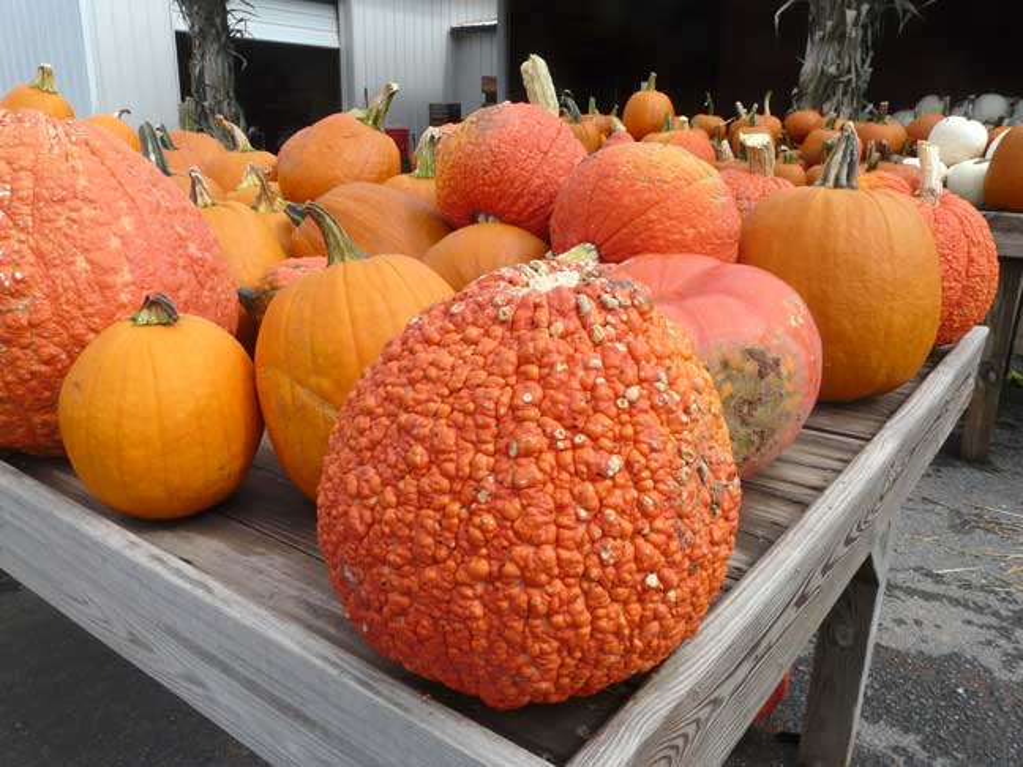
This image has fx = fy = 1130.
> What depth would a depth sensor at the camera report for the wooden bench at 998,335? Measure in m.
3.23
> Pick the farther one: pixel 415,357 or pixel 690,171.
pixel 690,171
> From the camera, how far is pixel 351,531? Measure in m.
1.39
